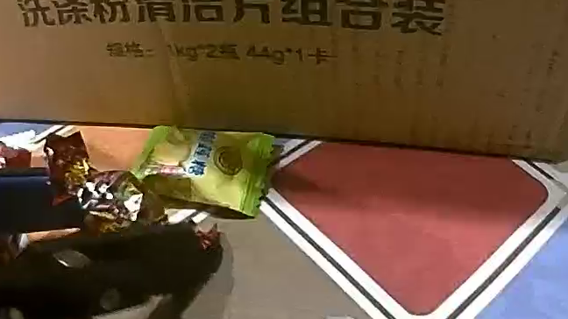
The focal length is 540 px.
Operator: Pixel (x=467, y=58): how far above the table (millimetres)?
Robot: 41 mm.
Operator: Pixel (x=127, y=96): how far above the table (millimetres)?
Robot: 17 mm.
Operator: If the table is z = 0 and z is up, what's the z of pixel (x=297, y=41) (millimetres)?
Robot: 42 mm.
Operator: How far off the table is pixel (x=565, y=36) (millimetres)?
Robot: 53 mm.
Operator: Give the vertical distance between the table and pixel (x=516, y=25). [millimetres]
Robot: 54 mm.
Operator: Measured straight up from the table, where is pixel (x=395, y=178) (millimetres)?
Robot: 0 mm.
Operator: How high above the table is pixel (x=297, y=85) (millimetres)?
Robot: 25 mm.
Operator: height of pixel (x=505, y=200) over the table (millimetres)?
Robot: 0 mm.
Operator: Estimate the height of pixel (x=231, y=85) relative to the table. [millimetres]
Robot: 24 mm.
